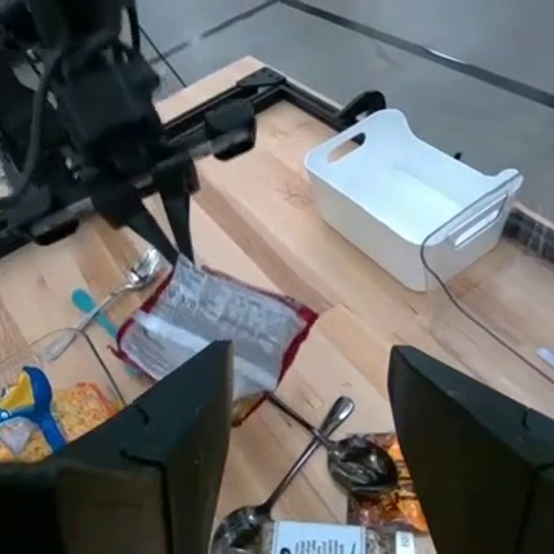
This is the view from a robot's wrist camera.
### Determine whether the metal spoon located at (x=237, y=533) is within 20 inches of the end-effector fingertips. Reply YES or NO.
YES.

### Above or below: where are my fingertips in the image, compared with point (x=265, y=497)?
Above.

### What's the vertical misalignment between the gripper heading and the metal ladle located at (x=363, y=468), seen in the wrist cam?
Down by 8.6 inches.

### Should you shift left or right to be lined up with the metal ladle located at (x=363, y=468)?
Right.

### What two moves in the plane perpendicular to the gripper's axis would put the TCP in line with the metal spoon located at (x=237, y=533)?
Left by 1.3 inches, down by 10.3 inches.

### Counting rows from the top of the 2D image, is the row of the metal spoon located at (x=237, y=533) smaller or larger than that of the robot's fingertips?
Larger.

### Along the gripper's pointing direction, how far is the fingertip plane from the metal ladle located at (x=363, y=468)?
8.5 inches.

